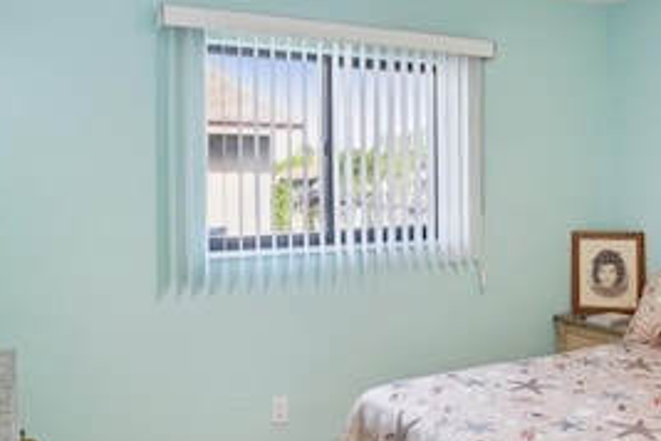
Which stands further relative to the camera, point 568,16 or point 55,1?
point 568,16

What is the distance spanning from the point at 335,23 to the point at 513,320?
1.92 meters

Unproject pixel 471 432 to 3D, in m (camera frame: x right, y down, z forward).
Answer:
(0.46, 0.66, 2.15)

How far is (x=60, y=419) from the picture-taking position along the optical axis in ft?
9.58

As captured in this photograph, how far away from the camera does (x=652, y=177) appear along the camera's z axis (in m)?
3.78

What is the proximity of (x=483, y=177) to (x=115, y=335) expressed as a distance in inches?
78.5

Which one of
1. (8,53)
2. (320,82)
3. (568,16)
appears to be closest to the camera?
(8,53)

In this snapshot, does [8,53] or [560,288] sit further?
[560,288]

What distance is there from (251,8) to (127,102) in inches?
27.4

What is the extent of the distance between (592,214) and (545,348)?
34.3 inches

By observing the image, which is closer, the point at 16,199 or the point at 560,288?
the point at 16,199

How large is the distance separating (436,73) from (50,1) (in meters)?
1.82

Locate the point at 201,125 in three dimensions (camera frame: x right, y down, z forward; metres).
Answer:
(-0.54, -0.43, 3.01)

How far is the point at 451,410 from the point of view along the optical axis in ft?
7.64

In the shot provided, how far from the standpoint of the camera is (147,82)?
2948mm

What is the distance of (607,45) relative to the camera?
4.00 meters

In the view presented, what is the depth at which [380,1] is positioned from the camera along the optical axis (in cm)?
334

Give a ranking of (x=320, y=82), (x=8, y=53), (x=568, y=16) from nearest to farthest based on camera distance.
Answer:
(x=8, y=53) < (x=320, y=82) < (x=568, y=16)

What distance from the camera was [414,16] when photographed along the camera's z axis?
342cm

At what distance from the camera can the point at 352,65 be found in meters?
3.28

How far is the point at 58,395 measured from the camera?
9.56ft

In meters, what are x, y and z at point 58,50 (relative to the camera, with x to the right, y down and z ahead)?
(-1.07, -0.69, 2.81)

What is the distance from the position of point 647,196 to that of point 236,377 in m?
2.53
